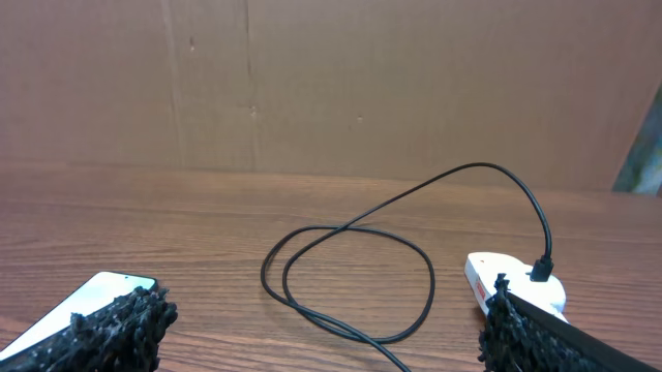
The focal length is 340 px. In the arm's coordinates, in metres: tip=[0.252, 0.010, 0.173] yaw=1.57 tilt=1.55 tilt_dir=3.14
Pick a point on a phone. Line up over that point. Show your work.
Phone: at (109, 284)
Going straight down, the gripper lands: below the picture
Error right in the picture ≈ -0.226 m
Error up in the picture ≈ 0.197 m
Picture right, in the arm's axes = (cos(yaw), sin(yaw)) = (cos(1.57), sin(1.57)) = (0.001, 1.000)
Picture up, in the arm's axes = (-sin(yaw), cos(yaw)) = (-1.000, 0.001)
Move = error right * picture right + error up * picture up = -0.226 * (0.001, 1.000) + 0.197 * (-1.000, 0.001) = (-0.197, -0.226) m
Target = tip + move = (0.252, 0.010) + (-0.197, -0.226) = (0.055, -0.216) m
Length of the move = sqrt((-0.197)^2 + (-0.226)^2) = 0.300 m
Lined up before moving (within 0.02 m)? 0.300 >= 0.02, so no
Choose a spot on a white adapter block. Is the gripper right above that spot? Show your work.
White adapter block: at (543, 293)
Going straight down, the gripper lands: below the picture
Error right in the picture ≈ 0.187 m
Error up in the picture ≈ 0.145 m
Picture right, in the arm's axes = (cos(yaw), sin(yaw)) = (cos(1.57), sin(1.57)) = (0.001, 1.000)
Picture up, in the arm's axes = (-sin(yaw), cos(yaw)) = (-1.000, 0.001)
Move = error right * picture right + error up * picture up = 0.187 * (0.001, 1.000) + 0.145 * (-1.000, 0.001) = (-0.145, 0.187) m
Target = tip + move = (0.252, 0.010) + (-0.145, 0.187) = (0.107, 0.197) m
Length of the move = sqrt((-0.145)^2 + 0.187^2) = 0.237 m
Lined up (within 0.02 m)? 0.237 >= 0.02, so no
